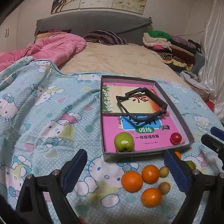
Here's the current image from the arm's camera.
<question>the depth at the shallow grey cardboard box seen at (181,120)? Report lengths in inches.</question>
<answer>About 11.2 inches.</answer>
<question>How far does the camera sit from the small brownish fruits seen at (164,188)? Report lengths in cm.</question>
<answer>It's roughly 16.0 centimetres from the lens.</answer>
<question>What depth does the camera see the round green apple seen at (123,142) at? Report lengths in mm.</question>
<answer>179 millimetres.</answer>
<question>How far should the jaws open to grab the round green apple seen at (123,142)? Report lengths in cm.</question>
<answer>It's about 3.5 centimetres across.</answer>
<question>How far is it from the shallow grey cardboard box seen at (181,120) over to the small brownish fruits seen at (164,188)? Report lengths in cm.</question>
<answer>Approximately 20.0 centimetres.</answer>
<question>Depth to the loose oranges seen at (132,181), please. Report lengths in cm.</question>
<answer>It's roughly 15.6 centimetres from the lens.</answer>
